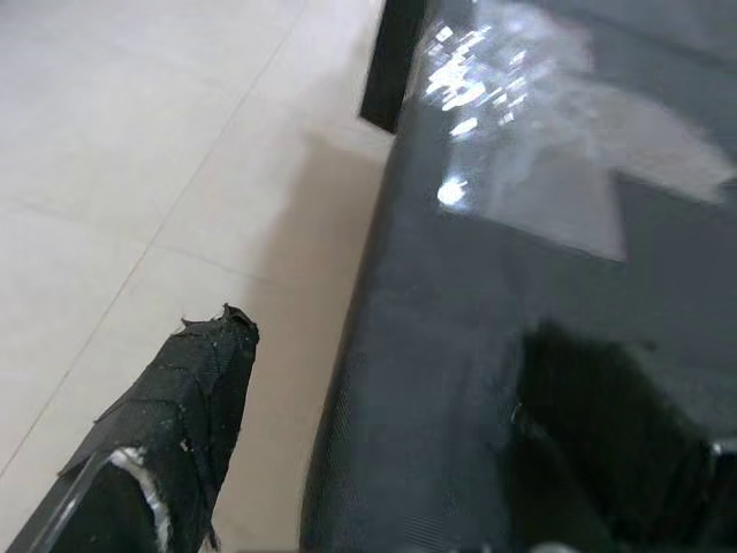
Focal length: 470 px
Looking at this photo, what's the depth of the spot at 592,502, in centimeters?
roughly 7.5 cm
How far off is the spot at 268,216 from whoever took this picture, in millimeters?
roughly 935 mm
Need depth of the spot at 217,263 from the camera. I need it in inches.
roughly 34.3 in
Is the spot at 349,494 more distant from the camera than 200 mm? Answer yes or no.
no
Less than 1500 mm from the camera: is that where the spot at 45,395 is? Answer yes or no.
yes
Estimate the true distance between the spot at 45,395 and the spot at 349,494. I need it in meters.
roughly 0.790 m
